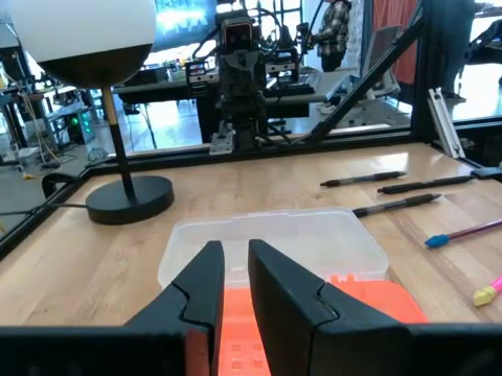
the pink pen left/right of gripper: right
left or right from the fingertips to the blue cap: right
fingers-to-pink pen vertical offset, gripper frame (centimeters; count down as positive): +13.0
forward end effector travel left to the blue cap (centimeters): 23.4
